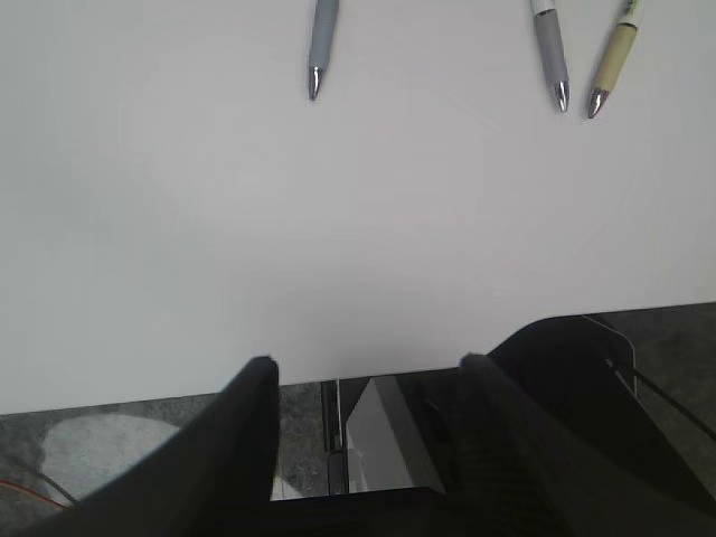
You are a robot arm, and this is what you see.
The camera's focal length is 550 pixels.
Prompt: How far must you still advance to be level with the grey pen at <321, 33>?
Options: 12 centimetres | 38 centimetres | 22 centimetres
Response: 22 centimetres

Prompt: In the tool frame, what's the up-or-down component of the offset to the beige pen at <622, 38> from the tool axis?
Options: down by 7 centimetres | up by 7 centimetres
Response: up by 7 centimetres

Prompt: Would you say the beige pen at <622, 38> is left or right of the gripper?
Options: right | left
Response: right

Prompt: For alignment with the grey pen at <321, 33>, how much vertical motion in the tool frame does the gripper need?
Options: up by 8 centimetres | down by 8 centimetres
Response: up by 8 centimetres

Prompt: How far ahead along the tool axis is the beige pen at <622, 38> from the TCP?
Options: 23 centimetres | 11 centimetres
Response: 23 centimetres

